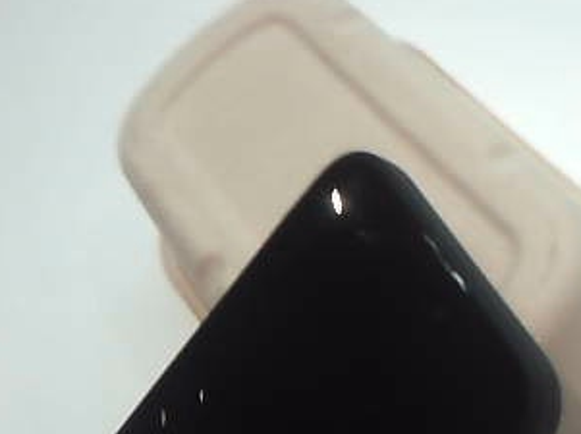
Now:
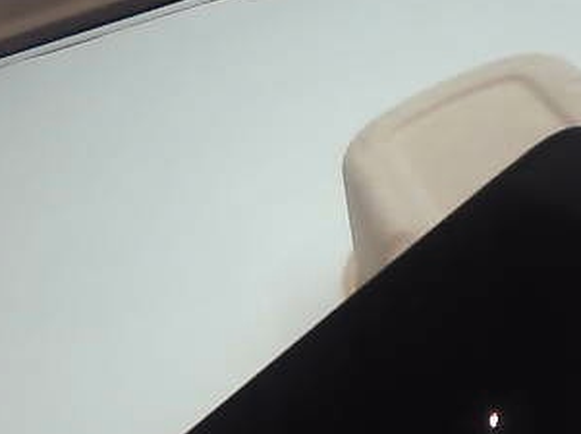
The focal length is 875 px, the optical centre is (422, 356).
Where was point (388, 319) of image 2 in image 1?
[224, 386]
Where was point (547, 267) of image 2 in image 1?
[366, 327]
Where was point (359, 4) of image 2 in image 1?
out of view
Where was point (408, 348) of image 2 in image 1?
[253, 420]
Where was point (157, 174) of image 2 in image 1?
out of view
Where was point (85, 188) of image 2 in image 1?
out of view
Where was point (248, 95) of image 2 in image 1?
out of view
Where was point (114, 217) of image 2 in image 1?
out of view
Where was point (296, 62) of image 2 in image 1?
out of view
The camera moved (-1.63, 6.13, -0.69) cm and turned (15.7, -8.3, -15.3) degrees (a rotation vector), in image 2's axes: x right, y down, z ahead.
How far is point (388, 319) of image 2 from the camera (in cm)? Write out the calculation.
Same point in image 1: (224, 386)
Lens distortion: small
Without the rotation = (224, 386) rotated by (-15.7, 8.3, 15.3) degrees = (315, 590)
Parallax in y = 590 - 319 = 271 px
Pixels from centre = 590 - 356 = 234 px
Depth = (focal length * move down - pixels from centre * move ahead) / parallax = (875 * 6.13 - 234 * (-0.69)) / 271 = (5363.75 - (-161.46)) / 271 = 5525.21 / 271 = 20.4 cm
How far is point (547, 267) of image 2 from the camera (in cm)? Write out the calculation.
Same point in image 1: (366, 327)
Lens distortion: small
Without the rotation = (366, 327) rotated by (-15.7, 8.3, 15.3) degrees = (470, 571)
Parallax in y = 571 - 267 = 304 px
Pixels from centre = 571 - 356 = 215 px
Depth = (focal length * move down - pixels from centre * move ahead) / parallax = (875 * 6.13 - 215 * (-0.69)) / 304 = (5363.75 - (-148.35)) / 304 = 5512.1 / 304 = 18.1 cm
